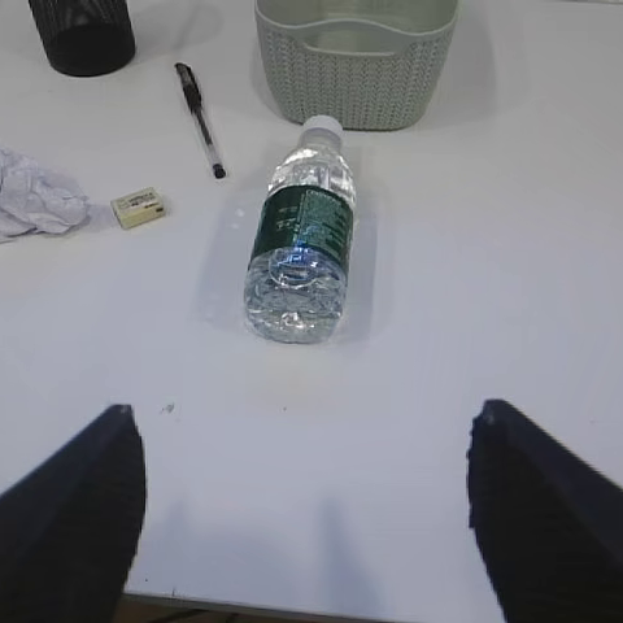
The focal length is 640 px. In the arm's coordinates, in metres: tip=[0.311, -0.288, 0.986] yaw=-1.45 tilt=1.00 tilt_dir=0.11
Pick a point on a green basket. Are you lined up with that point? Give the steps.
Green basket: pixel (356, 53)
Spot straight below the gripper: (296, 592)
Gap right in the picture ≈ 0.046 m
Gap up in the picture ≈ 0.340 m
Picture right, in the arm's axes = (cos(yaw), sin(yaw)) = (cos(-1.45), sin(-1.45)) = (0.121, -0.993)
Picture up, in the arm's axes = (-sin(yaw), cos(yaw)) = (0.993, 0.121)
Move = gap right × picture right + gap up × picture up = 0.046 × (0.121, -0.993) + 0.340 × (0.993, 0.121) = (0.343, -0.005) m
New position = tip + move = (0.311, -0.288) + (0.343, -0.005) = (0.654, -0.293) m
Length of the move = √(0.343² + (-0.005)²) = 0.343 m
Lined up (within 0.02 m)? 0.343 ≥ 0.02, so no
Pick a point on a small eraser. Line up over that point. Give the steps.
Small eraser: pixel (136, 205)
Spot straight below the gripper: (296, 592)
Gap right in the picture ≈ -0.109 m
Gap up in the picture ≈ 0.252 m
Picture right, in the arm's axes = (cos(yaw), sin(yaw)) = (cos(-1.45), sin(-1.45)) = (0.121, -0.993)
Picture up, in the arm's axes = (-sin(yaw), cos(yaw)) = (0.993, 0.121)
Move = gap right × picture right + gap up × picture up = -0.109 × (0.121, -0.993) + 0.252 × (0.993, 0.121) = (0.237, 0.139) m
New position = tip + move = (0.311, -0.288) + (0.237, 0.139) = (0.548, -0.149) m
Length of the move = √(0.237² + 0.139²) = 0.275 m
Lined up to begin with (within 0.02 m)? 0.275 ≥ 0.02, so no
